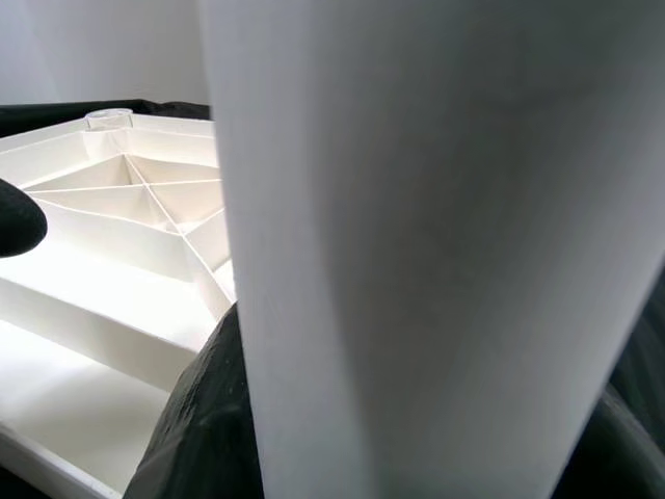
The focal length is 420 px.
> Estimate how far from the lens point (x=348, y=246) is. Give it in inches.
That's 2in.
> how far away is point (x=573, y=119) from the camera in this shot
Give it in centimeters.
The camera is 5cm from point (x=573, y=119).
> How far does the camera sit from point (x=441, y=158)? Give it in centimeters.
It's 5cm away.
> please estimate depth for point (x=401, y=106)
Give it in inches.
Approximately 2in.
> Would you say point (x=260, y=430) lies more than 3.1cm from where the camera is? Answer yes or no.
Yes
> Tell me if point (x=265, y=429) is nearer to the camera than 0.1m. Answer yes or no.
Yes
